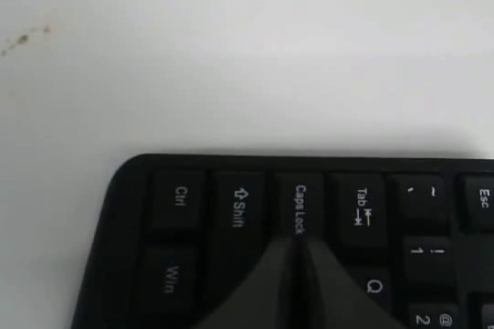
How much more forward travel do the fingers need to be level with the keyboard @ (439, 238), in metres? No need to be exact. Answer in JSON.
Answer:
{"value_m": 0.02}
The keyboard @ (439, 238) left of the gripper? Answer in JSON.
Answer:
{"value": false}
